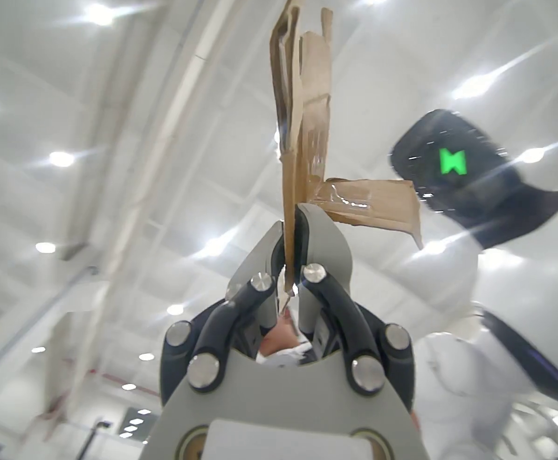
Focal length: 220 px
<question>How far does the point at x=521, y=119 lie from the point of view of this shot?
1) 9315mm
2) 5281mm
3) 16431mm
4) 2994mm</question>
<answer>4)</answer>
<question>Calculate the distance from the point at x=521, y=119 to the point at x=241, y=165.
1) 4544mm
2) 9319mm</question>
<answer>1)</answer>
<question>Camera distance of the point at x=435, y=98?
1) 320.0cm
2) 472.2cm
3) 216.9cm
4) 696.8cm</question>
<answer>1)</answer>
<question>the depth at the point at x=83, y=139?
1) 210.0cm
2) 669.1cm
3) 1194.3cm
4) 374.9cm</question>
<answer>4)</answer>
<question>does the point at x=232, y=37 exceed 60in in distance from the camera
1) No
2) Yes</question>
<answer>2)</answer>
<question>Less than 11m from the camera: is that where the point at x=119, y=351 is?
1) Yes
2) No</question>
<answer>1)</answer>
